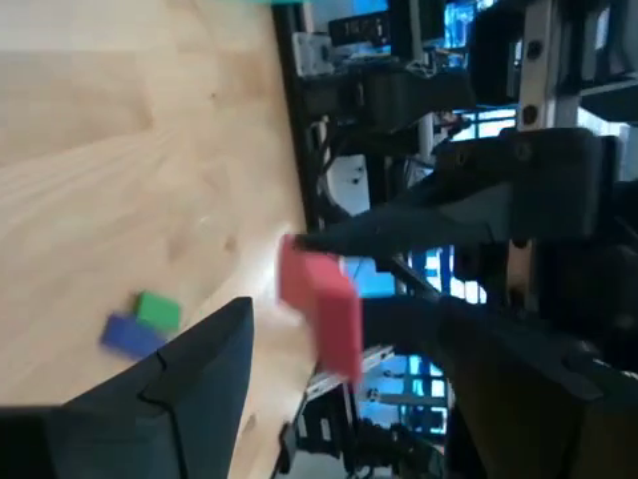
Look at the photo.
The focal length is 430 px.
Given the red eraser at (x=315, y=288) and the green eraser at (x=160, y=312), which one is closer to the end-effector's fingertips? The red eraser
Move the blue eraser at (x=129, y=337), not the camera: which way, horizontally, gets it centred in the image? Right
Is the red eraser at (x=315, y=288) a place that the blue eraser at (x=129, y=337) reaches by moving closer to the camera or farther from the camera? Closer
